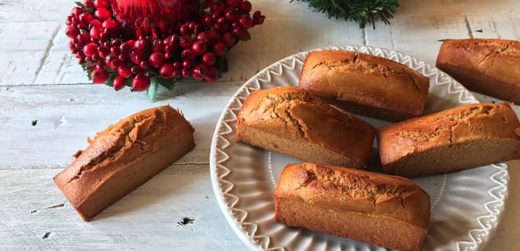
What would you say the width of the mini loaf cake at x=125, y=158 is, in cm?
3.9
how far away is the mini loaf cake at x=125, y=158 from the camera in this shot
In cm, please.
41.2
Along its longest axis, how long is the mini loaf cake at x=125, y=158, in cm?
8.5
